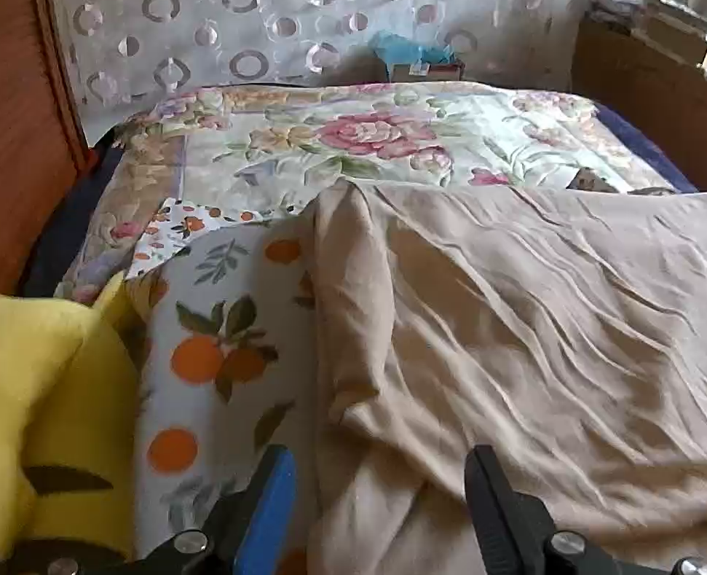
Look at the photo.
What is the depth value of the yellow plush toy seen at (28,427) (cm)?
23.6 cm.
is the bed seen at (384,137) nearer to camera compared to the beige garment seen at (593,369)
No.
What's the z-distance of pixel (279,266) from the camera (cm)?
23.3 cm.
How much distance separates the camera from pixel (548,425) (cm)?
15.9 cm.
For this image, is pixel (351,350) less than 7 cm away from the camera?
No.
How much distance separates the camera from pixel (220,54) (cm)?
164.2 cm.
